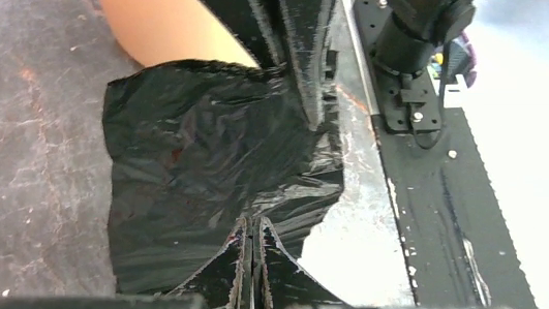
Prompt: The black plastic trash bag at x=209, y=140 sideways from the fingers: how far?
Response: Left: 17 mm

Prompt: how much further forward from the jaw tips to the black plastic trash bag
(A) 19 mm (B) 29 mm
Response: (B)

